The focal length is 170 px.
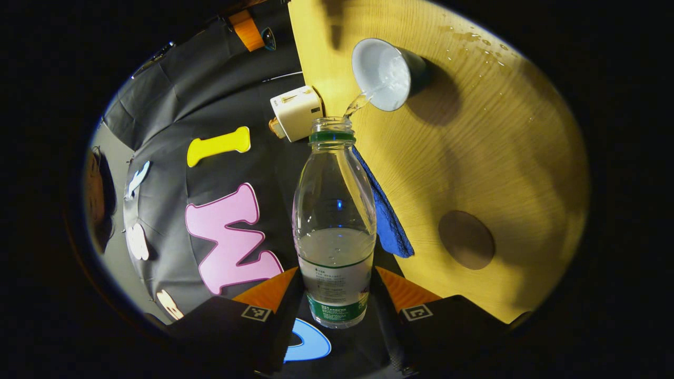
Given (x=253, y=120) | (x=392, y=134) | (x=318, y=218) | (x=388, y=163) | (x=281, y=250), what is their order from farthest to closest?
(x=253, y=120) > (x=281, y=250) > (x=388, y=163) > (x=392, y=134) > (x=318, y=218)

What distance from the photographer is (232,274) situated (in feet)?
1.213

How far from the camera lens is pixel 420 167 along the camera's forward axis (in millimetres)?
196

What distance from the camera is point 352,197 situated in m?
0.097

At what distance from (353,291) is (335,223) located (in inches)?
2.55

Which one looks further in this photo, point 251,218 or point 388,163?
point 251,218

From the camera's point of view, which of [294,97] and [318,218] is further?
[294,97]

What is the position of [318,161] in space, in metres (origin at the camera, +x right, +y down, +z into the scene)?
(-0.010, -0.021, 0.098)

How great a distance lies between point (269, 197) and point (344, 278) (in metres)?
0.442

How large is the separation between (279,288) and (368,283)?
7.0 cm

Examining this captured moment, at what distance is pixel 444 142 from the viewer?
0.134 metres

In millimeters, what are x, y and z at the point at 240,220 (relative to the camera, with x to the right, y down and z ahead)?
(-285, 96, 440)

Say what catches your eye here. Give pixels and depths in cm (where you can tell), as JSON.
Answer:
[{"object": "round brown coaster", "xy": [466, 240]}, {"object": "water bottle", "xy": [334, 221]}, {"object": "bench", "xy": [474, 158], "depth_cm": 10.6}, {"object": "teacup", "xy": [383, 74]}]

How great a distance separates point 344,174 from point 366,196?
0.021 meters

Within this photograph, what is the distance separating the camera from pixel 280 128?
53.4 centimetres

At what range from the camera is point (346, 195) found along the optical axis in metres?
0.096

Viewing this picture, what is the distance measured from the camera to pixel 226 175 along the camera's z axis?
0.493 meters

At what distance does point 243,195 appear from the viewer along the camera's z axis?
1.547ft
